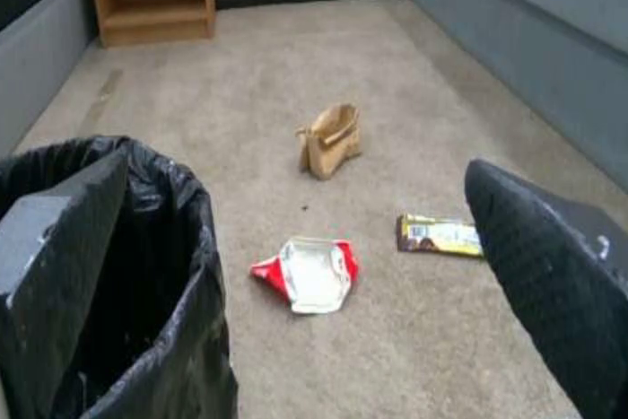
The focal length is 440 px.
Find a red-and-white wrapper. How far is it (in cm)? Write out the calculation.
Position in the image: (312, 273)
Edges: (250, 271), (356, 279)
Size in pixels = √((356 - 250)² + (279 - 271)²) = 106 px
True size ≈ 15.8 cm
Distance from the camera = focal length × true size / size in pixels = 440 × 15.8 / 106 = 65.6 cm
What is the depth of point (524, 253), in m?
0.106
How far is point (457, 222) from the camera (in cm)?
72.3
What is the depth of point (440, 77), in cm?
120.5
